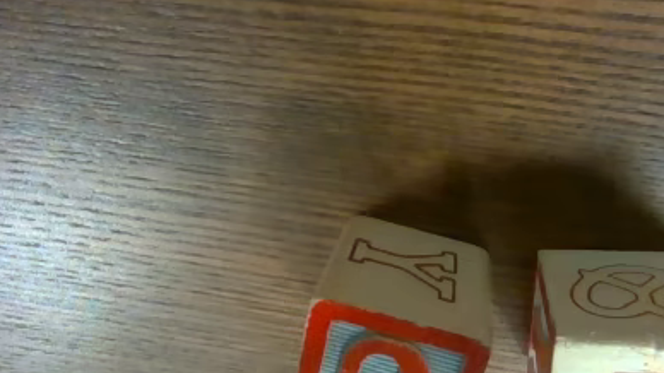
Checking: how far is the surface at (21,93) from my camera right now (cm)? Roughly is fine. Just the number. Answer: 12
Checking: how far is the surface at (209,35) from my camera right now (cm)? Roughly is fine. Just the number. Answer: 11
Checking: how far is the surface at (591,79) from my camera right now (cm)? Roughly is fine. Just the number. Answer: 9
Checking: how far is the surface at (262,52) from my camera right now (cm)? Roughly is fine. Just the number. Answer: 11
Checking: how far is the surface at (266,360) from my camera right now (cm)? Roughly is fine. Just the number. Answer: 14
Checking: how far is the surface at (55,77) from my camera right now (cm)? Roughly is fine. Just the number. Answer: 12
